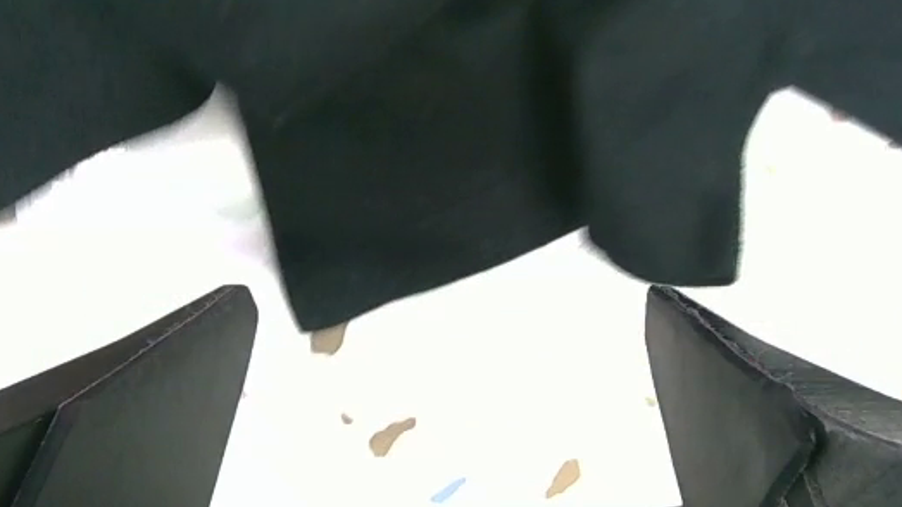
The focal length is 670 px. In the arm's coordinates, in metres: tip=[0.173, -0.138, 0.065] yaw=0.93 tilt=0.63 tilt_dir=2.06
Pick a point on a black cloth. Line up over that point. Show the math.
Black cloth: pixel (501, 6)
Going straight down, the gripper lands at: (396, 220)
Gap right in the image: about 0.032 m
Gap up in the image: about 0.061 m
Image right, in the arm's axes = (cos(yaw), sin(yaw)) = (cos(0.93), sin(0.93)) = (0.598, 0.802)
Image up, in the arm's axes = (-sin(yaw), cos(yaw)) = (-0.802, 0.598)
Move = gap right * image right + gap up * image up = 0.032 * (0.598, 0.802) + 0.061 * (-0.802, 0.598) = (-0.030, 0.062) m
New position = tip + move = (0.173, -0.138) + (-0.030, 0.062) = (0.143, -0.076) m
Length of the move = sqrt((-0.030)^2 + 0.062^2) = 0.069 m
Lined up to begin with (within 0.02 m)? 0.069 >= 0.02, so no
